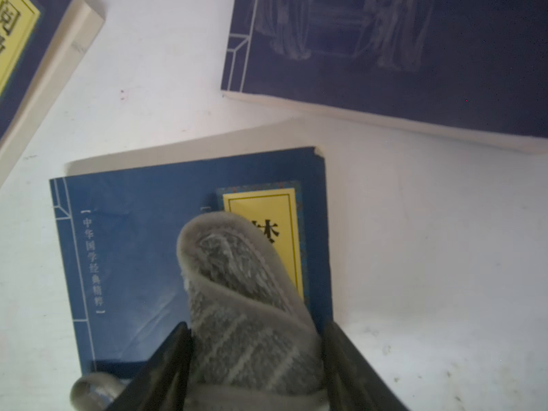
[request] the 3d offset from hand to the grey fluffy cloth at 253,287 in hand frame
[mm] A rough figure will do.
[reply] Right by 1mm, up by 20mm, forward by 5mm
